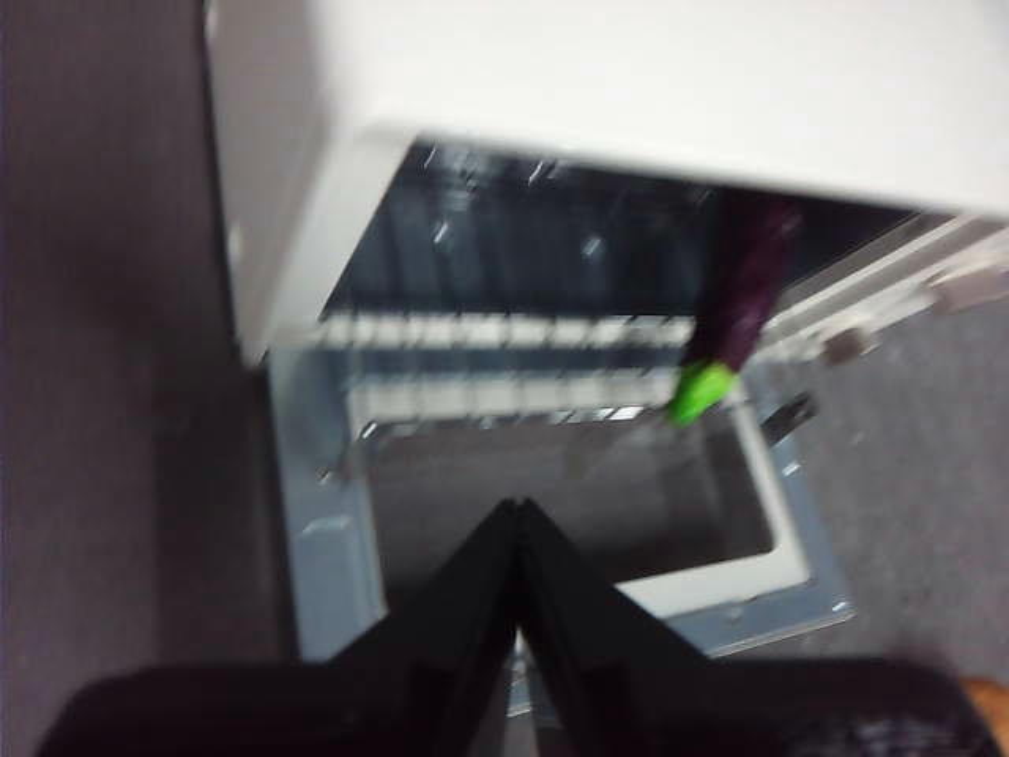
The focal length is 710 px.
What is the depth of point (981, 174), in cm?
28.8
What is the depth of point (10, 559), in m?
0.271
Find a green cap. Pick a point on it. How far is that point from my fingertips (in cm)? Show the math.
Where the fingertips would meet: pixel (522, 551), depth ≈ 12.3 cm
Green cap: pixel (705, 382), depth ≈ 32.4 cm
Ahead = object depth - fingertip depth = 32.4 - 12.3 = 20.1 cm
Right of the fingertips ≈ 8.4 cm
Down from the fingertips ≈ -2.8 cm
Distance = √(ahead² + right² + down²) = √(20.1² + 8.4² + (-2.8)²) = 22.0 cm
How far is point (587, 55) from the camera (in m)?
0.207
